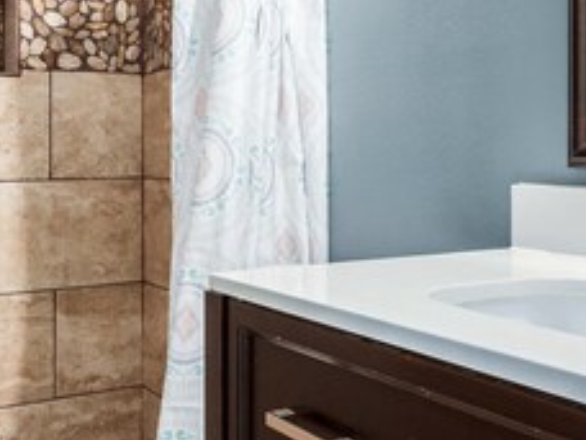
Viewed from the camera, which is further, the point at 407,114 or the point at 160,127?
the point at 160,127

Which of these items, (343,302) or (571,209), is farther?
(571,209)

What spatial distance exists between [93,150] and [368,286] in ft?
5.76

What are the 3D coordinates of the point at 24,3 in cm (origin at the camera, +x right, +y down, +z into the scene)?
(-78, -63, 252)

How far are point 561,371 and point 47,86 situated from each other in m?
2.15

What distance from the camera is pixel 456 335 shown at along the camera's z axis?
0.83 metres

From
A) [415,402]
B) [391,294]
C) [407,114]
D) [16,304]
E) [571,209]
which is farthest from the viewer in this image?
[16,304]

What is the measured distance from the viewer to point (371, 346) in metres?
0.92

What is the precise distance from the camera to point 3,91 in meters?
2.52

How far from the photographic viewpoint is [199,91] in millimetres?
1897

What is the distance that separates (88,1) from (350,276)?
1.78 meters

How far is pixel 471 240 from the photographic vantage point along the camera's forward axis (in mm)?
1583

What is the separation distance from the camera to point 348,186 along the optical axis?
188 cm

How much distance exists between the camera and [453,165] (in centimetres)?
161

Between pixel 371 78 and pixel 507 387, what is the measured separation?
110cm

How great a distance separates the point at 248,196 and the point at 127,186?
1021mm

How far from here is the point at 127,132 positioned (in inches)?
108

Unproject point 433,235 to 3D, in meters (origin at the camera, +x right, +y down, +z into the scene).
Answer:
(0.26, 0.02, 1.67)

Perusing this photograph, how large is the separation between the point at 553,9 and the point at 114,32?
164 centimetres

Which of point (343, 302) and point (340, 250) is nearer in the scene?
point (343, 302)

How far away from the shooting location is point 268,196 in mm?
1852

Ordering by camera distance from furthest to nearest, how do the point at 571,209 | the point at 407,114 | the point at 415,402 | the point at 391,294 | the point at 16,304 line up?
the point at 16,304
the point at 407,114
the point at 571,209
the point at 391,294
the point at 415,402

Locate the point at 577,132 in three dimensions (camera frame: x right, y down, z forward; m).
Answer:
(0.43, -0.14, 1.35)
